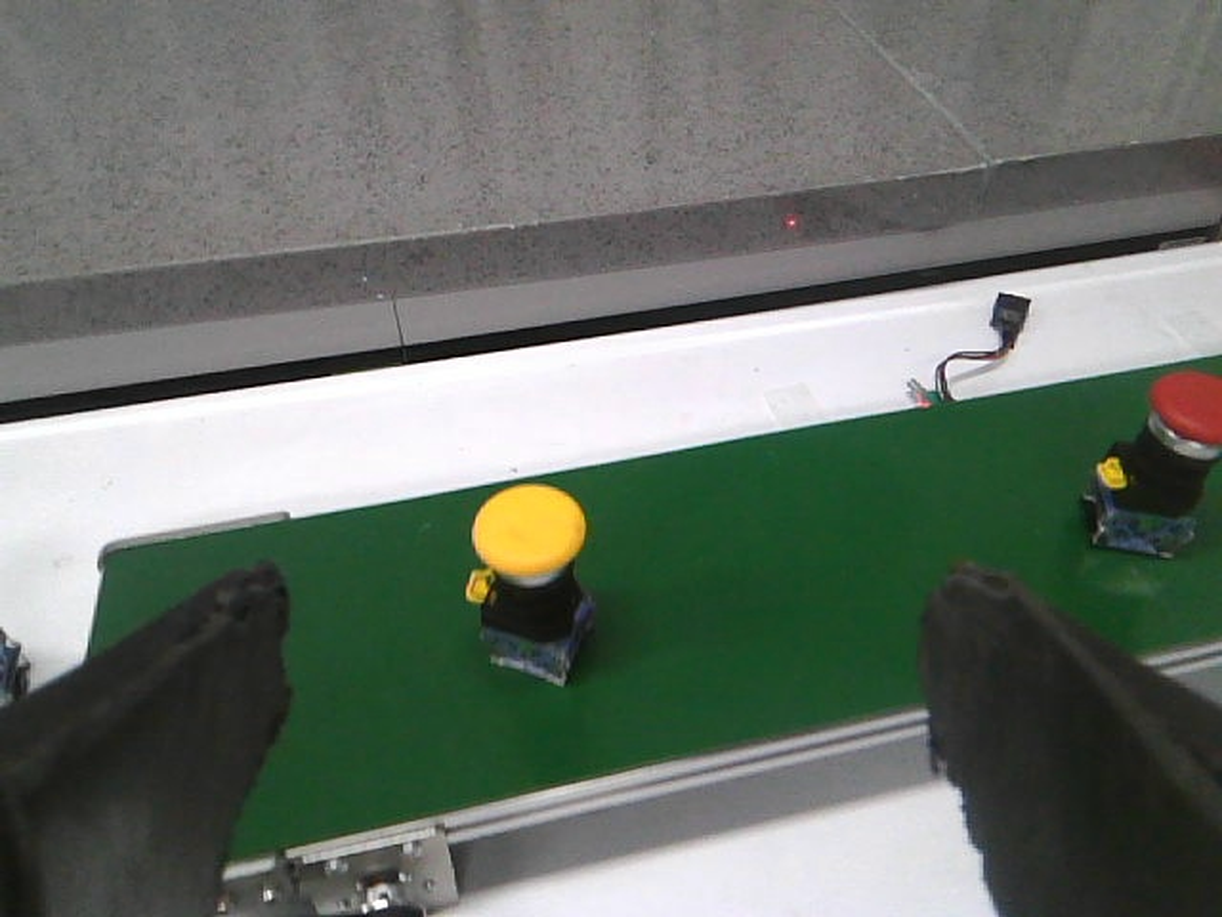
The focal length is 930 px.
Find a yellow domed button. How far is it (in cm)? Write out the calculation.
Pixel: (527, 533)
Endpoints: (472, 530), (585, 530)
Span in the image = 585 − 472 = 113 px
Actual span ≈ 3.8 cm
Depth = focal length × actual span ÷ span in the image = 930 × 3.8 ÷ 113 = 31.3 cm
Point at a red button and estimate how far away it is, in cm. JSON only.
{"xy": [1186, 400], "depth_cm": 35.5}
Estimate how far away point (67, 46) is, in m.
0.70
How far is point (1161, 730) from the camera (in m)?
0.07
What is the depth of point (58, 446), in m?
0.54
